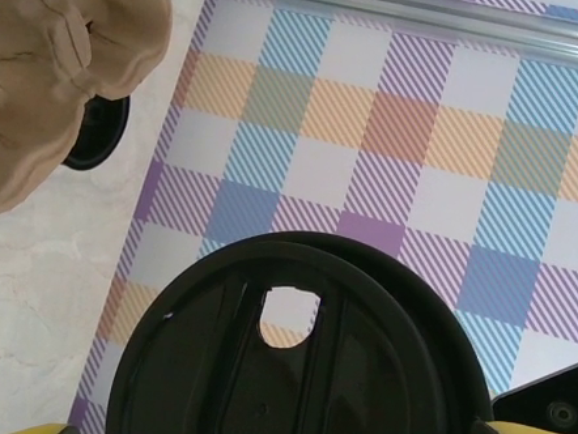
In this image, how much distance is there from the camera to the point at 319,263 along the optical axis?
0.413ft

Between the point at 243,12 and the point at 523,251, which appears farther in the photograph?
the point at 243,12

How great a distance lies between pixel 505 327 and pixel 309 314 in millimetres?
254

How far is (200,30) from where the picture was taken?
78.0 centimetres

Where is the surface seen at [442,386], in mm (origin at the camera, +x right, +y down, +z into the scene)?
(33, 37, 110)

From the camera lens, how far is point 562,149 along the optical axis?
2.294 ft

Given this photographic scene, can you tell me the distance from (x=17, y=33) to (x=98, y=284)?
391mm

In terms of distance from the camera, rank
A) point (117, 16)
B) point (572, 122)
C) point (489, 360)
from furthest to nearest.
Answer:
point (572, 122), point (489, 360), point (117, 16)

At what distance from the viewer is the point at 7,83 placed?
28.8 cm

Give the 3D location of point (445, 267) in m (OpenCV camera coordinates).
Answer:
(0.207, 0.067, 0.685)

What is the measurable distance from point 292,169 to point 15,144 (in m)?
0.477

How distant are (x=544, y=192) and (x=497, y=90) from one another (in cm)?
15.4

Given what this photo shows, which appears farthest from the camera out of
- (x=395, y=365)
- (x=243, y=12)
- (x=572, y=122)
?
(x=243, y=12)

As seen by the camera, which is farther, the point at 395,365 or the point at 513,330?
the point at 513,330

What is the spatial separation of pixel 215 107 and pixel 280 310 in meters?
0.308

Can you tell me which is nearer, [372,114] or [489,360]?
[489,360]

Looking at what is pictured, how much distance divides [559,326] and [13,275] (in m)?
0.633

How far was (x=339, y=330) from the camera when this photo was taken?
0.393ft

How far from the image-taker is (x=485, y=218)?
2.269 feet

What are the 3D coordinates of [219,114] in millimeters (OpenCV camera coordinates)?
(-102, -148, 754)

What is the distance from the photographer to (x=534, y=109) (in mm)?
714

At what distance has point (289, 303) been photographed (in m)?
0.693

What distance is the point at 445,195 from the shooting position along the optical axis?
0.704 meters
